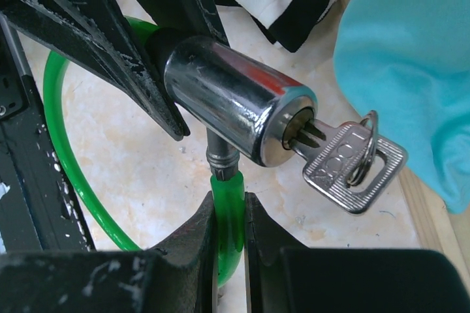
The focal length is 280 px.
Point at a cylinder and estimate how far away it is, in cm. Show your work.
Location: (245, 99)
Edges: (216, 132), (255, 61)
Apparent span = sqrt((255 - 216)^2 + (132 - 61)^2) = 81 px
True span ≈ 2.1 cm
Distance = focal length * true span / apparent span = 280 * 2.1 / 81 = 7.3 cm
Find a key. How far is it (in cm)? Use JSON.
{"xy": [339, 150], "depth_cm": 6.5}
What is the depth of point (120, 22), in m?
0.07
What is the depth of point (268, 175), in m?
0.35
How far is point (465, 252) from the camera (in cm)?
30.6
